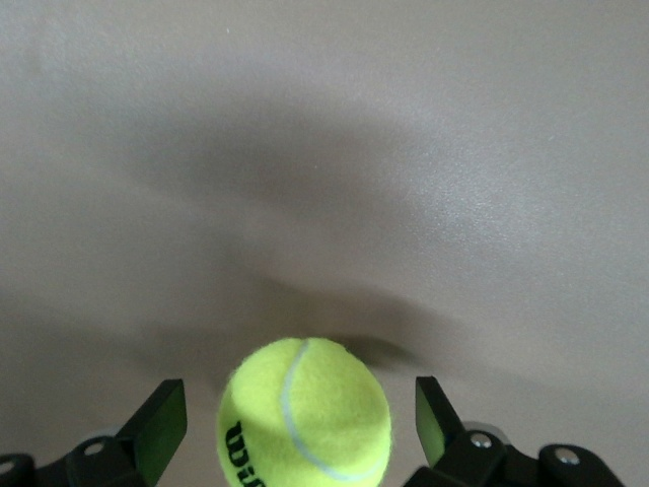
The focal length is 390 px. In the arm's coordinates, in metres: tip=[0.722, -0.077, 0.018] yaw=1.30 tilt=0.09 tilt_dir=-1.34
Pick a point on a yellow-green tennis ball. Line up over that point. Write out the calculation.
Yellow-green tennis ball: at (302, 421)
Where the gripper would land: (301, 387)
Offset right in the picture: about 0.005 m
Offset up in the picture: about 0.002 m
Picture right, in the arm's axes = (cos(yaw), sin(yaw)) = (cos(1.30), sin(1.30)) = (0.267, 0.964)
Picture up, in the arm's axes = (-sin(yaw), cos(yaw)) = (-0.964, 0.267)
Move = offset right * picture right + offset up * picture up = 0.005 * (0.267, 0.964) + 0.002 * (-0.964, 0.267) = (-0.001, 0.005) m
Target = tip + move = (0.722, -0.077) + (-0.001, 0.005) = (0.721, -0.072) m
Distance to move = sqrt((-0.001)^2 + 0.005^2) = 0.005 m
Lined up before moving (within 0.02 m)? 0.005 < 0.02, so yes
